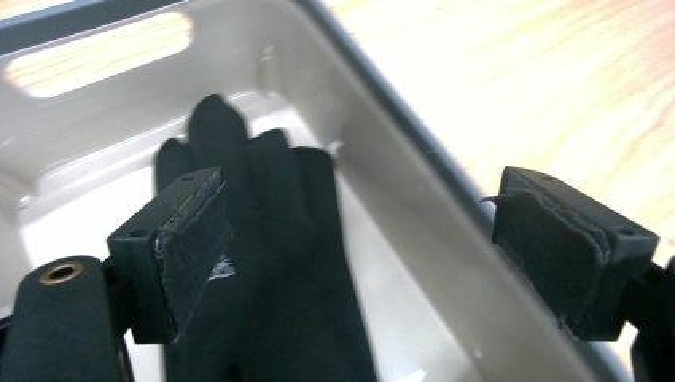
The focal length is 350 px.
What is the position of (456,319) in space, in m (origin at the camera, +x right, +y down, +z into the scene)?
(0.064, 0.070, 0.187)

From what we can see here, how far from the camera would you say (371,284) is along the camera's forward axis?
204 millimetres

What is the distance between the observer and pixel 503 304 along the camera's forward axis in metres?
0.148

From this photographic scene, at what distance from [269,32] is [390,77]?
0.348ft

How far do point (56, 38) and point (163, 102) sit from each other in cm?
6.1

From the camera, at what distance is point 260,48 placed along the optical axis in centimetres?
21.2

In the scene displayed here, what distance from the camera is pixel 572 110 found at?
282mm

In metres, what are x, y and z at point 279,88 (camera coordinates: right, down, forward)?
(-0.040, -0.071, 0.239)

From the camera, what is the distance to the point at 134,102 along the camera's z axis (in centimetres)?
19.7

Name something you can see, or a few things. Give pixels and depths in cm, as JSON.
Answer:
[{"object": "black fabric glove", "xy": [279, 263], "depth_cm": 20.0}]

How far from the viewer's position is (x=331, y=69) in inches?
7.03

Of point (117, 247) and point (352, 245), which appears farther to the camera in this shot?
point (352, 245)

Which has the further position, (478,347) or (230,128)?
(230,128)

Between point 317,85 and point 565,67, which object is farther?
point 565,67

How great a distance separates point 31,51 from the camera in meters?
0.150

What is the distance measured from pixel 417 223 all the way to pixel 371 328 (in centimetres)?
6.7

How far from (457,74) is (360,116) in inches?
5.78

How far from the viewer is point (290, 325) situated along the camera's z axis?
188mm
